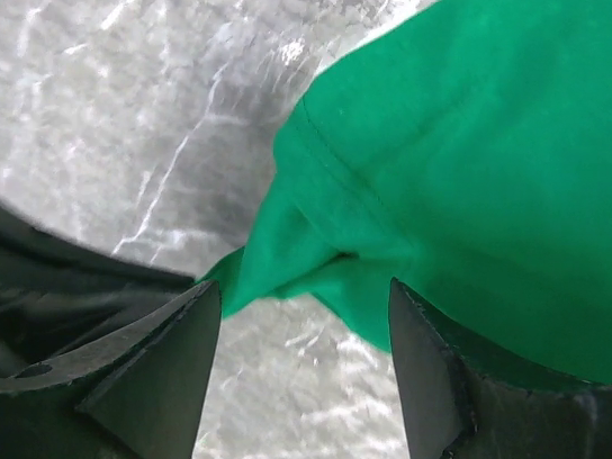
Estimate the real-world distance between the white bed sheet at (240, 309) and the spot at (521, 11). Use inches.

no white bed sheet visible

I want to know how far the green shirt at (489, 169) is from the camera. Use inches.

6.1in

